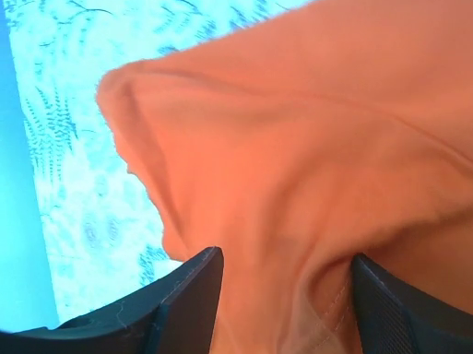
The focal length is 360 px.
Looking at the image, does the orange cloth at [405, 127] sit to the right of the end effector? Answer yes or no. yes
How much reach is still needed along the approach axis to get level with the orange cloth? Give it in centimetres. 2.7 centimeters more.
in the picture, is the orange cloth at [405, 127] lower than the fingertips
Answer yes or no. No.
